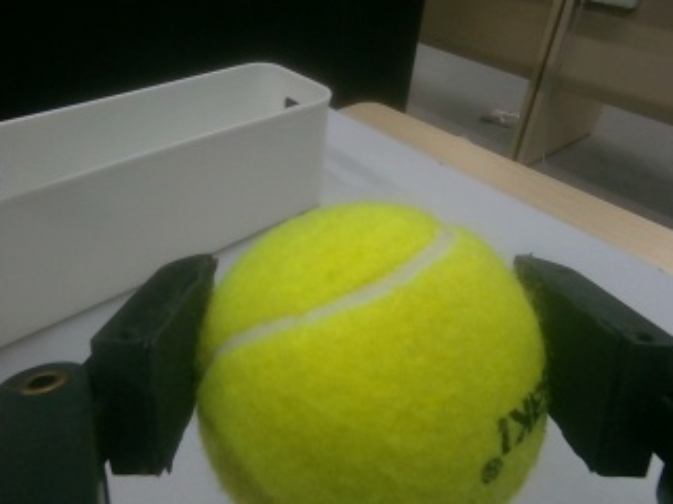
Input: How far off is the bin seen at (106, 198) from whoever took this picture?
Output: about 246 mm
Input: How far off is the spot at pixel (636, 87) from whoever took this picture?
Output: about 1447 mm
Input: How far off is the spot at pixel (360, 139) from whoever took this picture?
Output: about 480 mm
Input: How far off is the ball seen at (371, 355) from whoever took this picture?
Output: about 53 mm
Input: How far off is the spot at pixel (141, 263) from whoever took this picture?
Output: about 285 mm
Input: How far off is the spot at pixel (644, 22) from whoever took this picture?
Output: about 1356 mm
